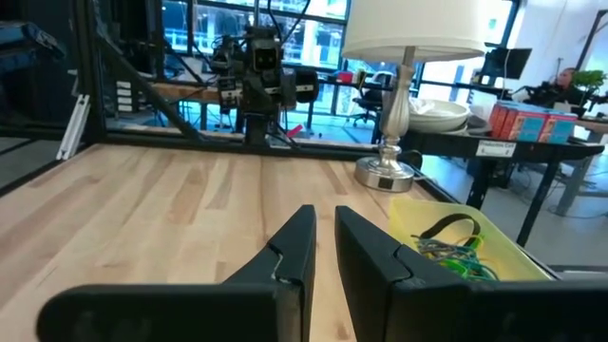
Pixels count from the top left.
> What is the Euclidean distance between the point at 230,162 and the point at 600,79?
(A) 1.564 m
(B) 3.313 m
B
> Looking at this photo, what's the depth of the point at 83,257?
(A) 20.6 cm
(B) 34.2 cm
B
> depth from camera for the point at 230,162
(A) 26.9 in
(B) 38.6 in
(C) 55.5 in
A
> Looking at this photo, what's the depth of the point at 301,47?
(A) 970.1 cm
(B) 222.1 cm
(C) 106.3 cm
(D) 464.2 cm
D
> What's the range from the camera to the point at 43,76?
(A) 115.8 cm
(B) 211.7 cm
B
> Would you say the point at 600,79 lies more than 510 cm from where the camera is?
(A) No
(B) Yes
A
